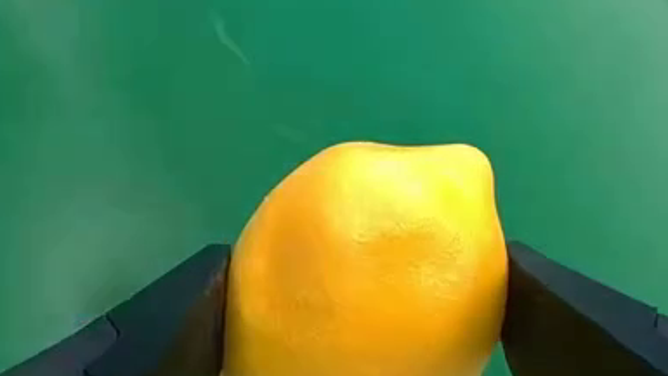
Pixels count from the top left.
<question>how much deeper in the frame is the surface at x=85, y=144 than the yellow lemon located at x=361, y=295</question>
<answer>0.08 m</answer>
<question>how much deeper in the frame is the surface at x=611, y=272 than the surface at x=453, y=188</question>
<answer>0.09 m</answer>
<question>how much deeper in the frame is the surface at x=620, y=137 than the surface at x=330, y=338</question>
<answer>0.10 m</answer>
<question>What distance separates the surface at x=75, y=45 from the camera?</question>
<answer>0.18 m</answer>
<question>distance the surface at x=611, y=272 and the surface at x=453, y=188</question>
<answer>0.12 m</answer>
